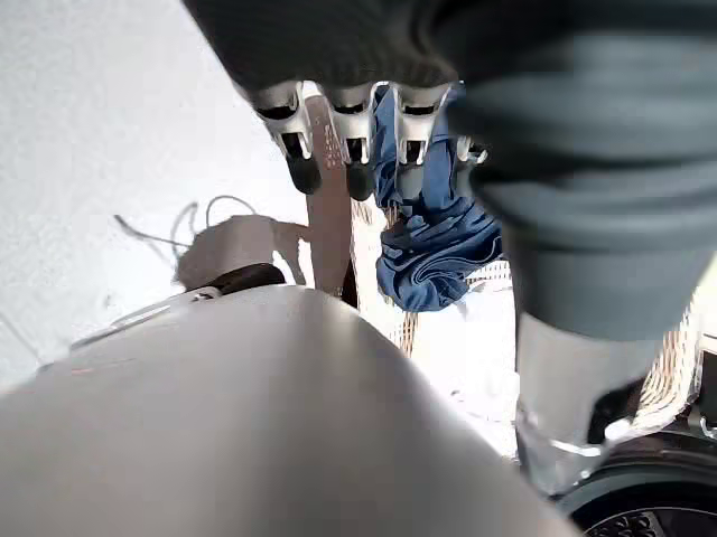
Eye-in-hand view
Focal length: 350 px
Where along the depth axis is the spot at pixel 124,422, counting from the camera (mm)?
119 mm.
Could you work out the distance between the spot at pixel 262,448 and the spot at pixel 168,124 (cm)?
About 67.5 cm apart.
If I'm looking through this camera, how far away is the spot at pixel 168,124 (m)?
Around 0.602 m.
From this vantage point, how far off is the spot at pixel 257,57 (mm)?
The spot at pixel 257,57 sits about 69 mm away.
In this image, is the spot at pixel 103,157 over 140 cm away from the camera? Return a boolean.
False
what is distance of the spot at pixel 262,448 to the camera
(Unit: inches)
3.8 in or so.
